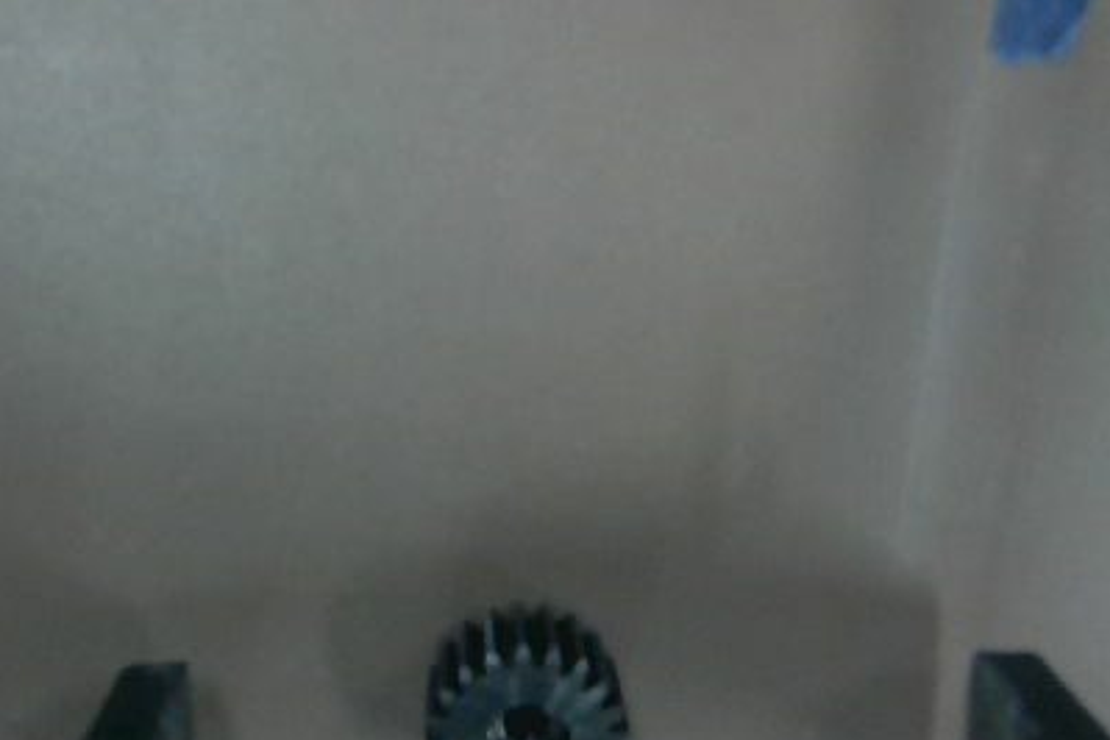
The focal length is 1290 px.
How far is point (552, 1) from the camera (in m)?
0.14
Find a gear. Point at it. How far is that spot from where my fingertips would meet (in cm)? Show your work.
Where the fingertips would meet: pixel (572, 687), depth ≈ 16.0 cm
Gear: pixel (529, 727), depth ≈ 14.0 cm
Ahead = object depth − fingertip depth = 14.0 − 16.0 = -2.0 cm
Right of the fingertips ≈ -0.6 cm
Down from the fingertips ≈ -0.3 cm
Total distance = √(ahead² + right² + down²) = √((-2.0)² + (-0.6)² + (-0.3)²) = 2.1 cm
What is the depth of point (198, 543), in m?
0.14
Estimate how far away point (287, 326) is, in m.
0.14
